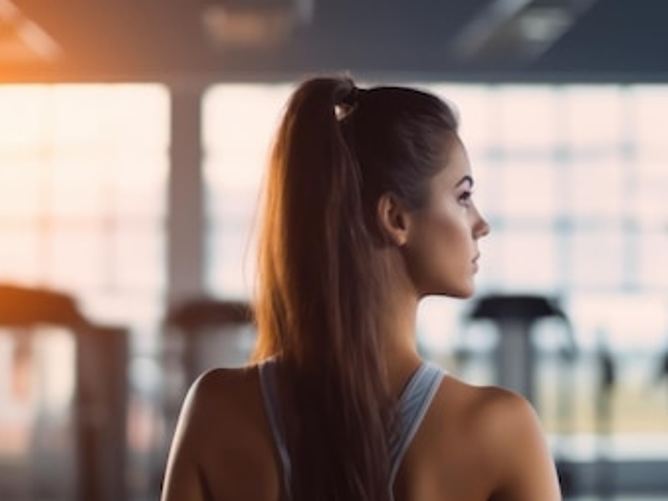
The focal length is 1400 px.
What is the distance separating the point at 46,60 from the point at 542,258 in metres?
3.45

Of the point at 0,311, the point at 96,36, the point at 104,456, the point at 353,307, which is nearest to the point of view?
the point at 353,307

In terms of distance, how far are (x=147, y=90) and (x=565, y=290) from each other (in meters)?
3.01

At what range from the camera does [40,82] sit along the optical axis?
27.7 ft

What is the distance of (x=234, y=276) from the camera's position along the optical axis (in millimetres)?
9102

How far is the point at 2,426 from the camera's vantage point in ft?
28.1

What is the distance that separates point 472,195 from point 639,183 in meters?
8.60

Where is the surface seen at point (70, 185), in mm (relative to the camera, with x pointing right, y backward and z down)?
(-1717, -9216, -425)

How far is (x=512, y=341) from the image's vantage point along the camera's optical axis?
8694 mm

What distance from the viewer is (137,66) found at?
8244 millimetres

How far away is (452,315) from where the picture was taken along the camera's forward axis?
30.3ft

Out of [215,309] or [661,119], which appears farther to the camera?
[661,119]

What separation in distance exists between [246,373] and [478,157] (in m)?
8.53

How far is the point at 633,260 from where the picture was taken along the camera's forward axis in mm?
9276

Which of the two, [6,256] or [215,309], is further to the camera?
[6,256]

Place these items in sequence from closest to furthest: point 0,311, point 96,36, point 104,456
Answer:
point 0,311, point 104,456, point 96,36

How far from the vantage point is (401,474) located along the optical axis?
3.09 feet

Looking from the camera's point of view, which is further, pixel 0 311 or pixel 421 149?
pixel 0 311

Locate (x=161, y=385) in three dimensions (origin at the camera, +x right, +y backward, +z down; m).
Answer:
(-0.98, -7.97, 0.77)

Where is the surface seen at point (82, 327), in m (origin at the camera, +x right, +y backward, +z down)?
(-1.06, -5.92, 0.33)

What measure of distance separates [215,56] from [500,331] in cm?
239

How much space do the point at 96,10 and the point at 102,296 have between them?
1.85 metres

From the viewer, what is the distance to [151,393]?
867 centimetres
